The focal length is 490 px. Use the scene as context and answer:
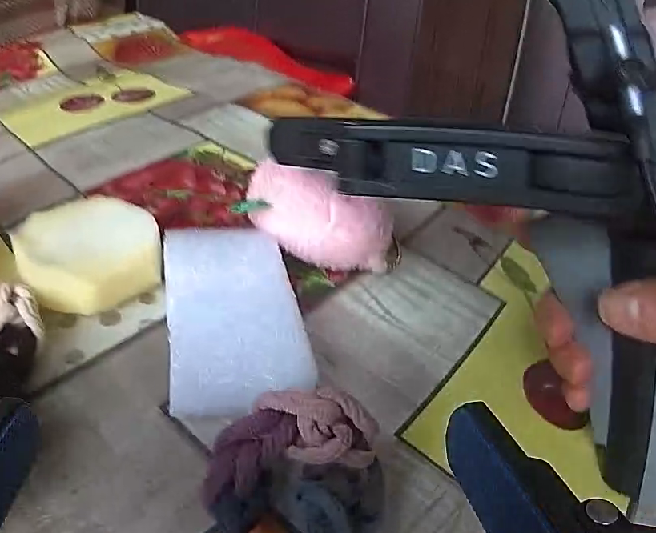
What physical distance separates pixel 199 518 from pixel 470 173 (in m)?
0.13

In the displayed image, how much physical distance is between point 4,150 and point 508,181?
338 mm

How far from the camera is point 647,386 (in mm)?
143

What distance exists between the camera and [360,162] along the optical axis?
143 millimetres

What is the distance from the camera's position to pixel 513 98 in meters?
0.49

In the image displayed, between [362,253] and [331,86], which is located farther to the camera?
[331,86]

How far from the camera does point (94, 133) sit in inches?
12.97

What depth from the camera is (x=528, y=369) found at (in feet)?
0.68

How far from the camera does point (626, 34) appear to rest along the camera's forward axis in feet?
0.35

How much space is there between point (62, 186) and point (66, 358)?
0.473 feet

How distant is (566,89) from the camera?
54.0 cm

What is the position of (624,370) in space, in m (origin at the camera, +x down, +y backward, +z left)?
(0.035, -0.149, -0.106)

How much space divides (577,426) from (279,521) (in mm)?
132

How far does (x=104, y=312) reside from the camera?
0.641 ft

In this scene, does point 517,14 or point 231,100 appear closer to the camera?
point 231,100

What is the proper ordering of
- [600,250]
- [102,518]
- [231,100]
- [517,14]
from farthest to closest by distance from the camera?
[517,14] > [231,100] > [600,250] > [102,518]

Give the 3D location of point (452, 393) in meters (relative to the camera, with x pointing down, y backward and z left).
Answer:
(0.051, -0.192, -0.052)
